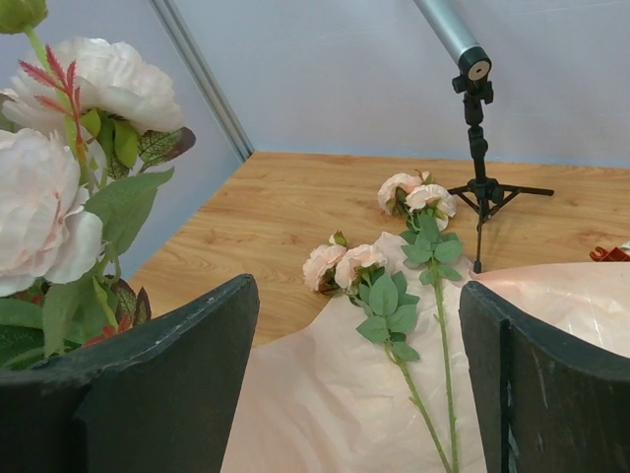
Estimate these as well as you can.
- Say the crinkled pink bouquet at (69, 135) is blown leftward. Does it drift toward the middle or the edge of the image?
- The edge
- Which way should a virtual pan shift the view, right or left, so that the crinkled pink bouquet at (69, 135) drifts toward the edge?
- Right
